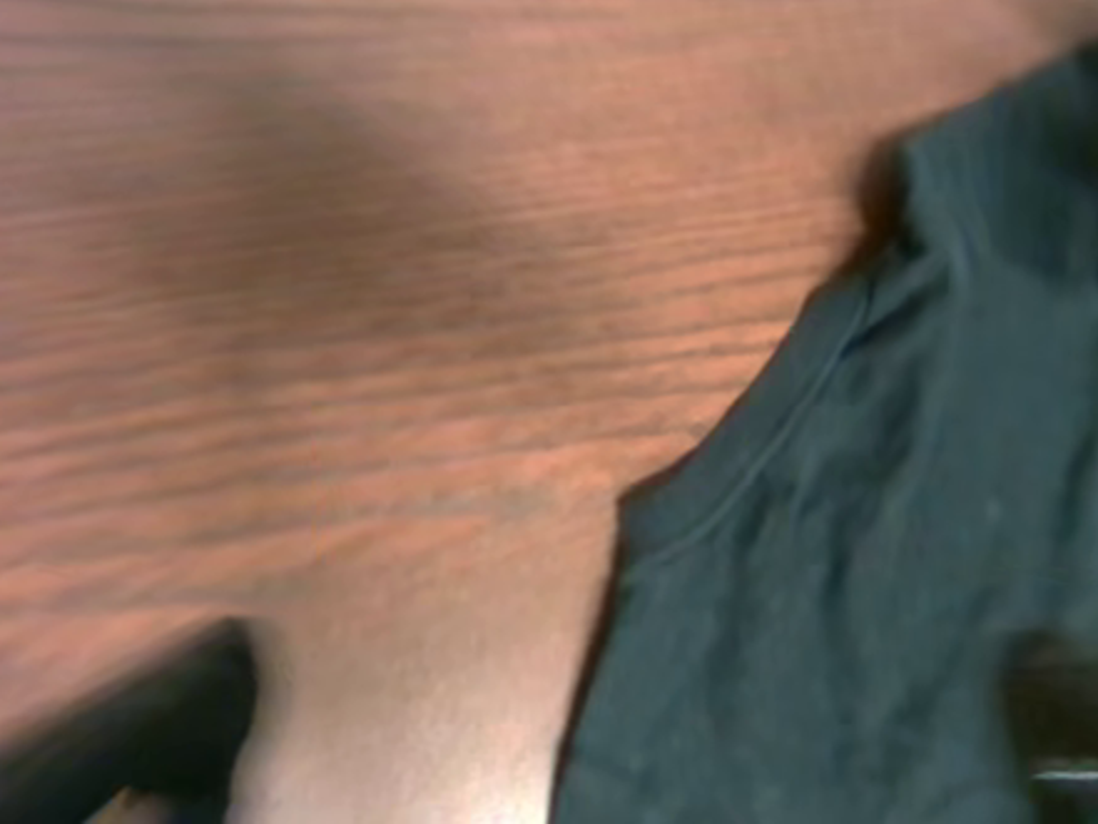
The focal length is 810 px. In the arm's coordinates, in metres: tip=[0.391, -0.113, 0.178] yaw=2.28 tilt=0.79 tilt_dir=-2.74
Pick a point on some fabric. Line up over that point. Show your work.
Fabric: at (992, 466)
Spot straight below the gripper: (465, 633)
Offset right in the image ≈ 0.213 m
Offset up in the image ≈ 0.067 m
Image right, in the arm's axes = (cos(yaw), sin(yaw)) = (cos(2.28), sin(2.28)) = (-0.651, 0.759)
Image up, in the arm's axes = (-sin(yaw), cos(yaw)) = (-0.759, -0.651)
Move = offset right · image right + offset up · image up = 0.213 · (-0.651, 0.759) + 0.067 · (-0.759, -0.651) = (-0.190, 0.118) m
New position = tip + move = (0.391, -0.113) + (-0.190, 0.118) = (0.201, 0.005) m
Length of the move = √((-0.190)² + 0.118²) = 0.224 m
Lined up before moving (within 0.02 m)? 0.224 ≥ 0.02, so no
